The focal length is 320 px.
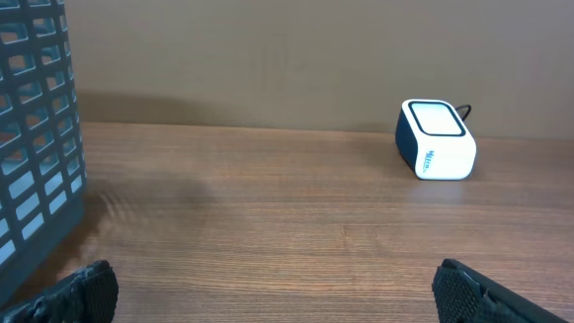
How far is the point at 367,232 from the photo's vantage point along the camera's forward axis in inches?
14.82

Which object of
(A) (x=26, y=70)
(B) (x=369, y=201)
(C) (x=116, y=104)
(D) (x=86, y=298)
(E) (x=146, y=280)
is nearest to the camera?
(D) (x=86, y=298)

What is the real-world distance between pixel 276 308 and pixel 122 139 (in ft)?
1.401

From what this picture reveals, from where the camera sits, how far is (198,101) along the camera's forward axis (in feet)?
1.993

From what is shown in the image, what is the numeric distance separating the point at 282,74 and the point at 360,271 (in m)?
0.383

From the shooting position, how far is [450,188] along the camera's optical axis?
471mm

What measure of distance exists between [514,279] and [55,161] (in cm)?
46.7

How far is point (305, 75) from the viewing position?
58.5 centimetres

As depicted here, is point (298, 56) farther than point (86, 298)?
Yes

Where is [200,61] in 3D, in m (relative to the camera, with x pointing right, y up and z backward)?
(-0.156, 0.179, -0.571)

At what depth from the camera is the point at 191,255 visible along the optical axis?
328mm

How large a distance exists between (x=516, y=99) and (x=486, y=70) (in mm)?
90

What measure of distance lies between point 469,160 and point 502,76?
0.740ft

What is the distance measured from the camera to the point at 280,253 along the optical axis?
0.337 m

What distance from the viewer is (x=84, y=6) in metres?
0.524

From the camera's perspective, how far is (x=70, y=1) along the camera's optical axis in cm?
52.1

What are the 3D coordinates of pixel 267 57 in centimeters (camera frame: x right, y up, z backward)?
(-3.5, 18.4, -56.9)

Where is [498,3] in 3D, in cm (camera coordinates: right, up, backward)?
(34.4, 25.8, -53.0)

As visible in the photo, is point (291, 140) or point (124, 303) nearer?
point (124, 303)

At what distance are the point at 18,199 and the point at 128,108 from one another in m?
0.390

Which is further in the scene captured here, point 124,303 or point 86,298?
point 124,303

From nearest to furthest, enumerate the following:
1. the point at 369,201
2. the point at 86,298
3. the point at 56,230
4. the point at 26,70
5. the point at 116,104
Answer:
the point at 86,298 → the point at 26,70 → the point at 56,230 → the point at 369,201 → the point at 116,104

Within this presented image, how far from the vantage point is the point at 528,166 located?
0.545m
